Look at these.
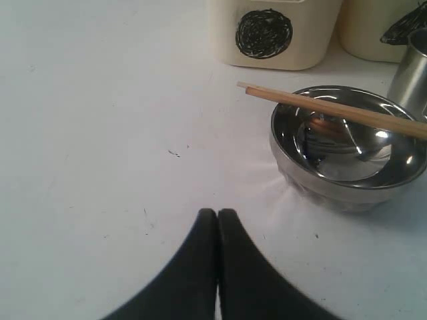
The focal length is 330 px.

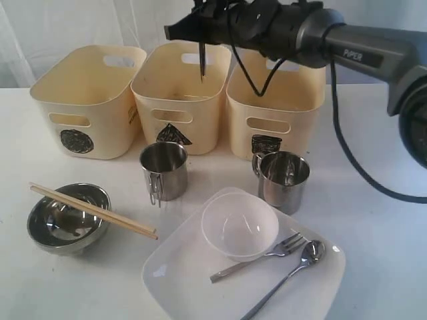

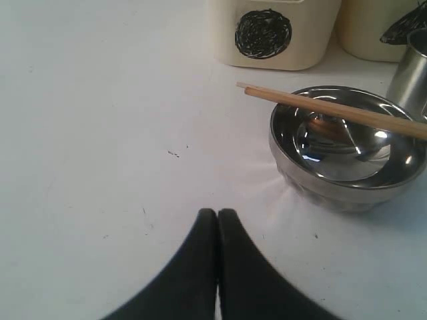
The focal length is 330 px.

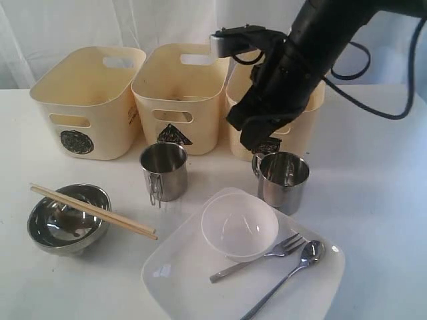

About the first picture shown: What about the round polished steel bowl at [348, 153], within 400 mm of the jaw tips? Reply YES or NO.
YES
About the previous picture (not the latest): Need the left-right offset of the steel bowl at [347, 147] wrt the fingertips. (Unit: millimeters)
110 mm right
